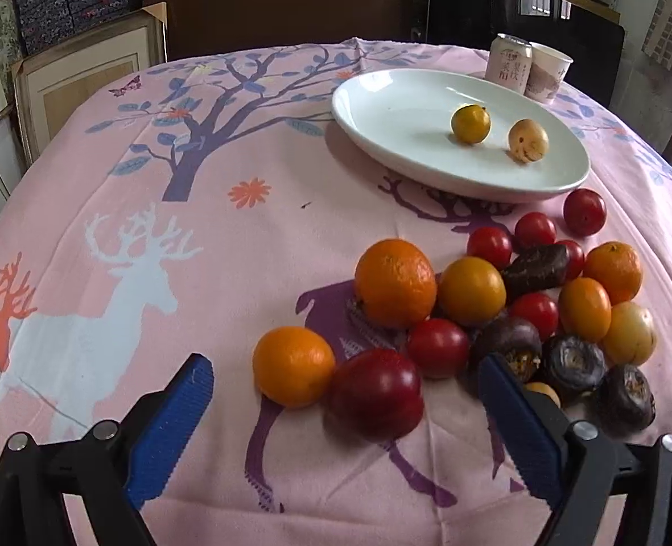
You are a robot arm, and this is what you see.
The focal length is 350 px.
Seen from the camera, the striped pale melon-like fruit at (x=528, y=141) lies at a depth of 10.7 inches.
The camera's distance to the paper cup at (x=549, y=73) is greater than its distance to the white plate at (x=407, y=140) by 3.1 inches.
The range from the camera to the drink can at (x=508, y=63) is 14.9 inches.
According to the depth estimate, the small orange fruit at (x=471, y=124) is 11.3 inches from the camera.
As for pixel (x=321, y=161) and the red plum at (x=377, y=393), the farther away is pixel (x=321, y=161).
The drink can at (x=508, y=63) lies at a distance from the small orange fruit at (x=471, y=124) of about 8.3 inches.
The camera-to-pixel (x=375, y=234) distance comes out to 9.0 inches.
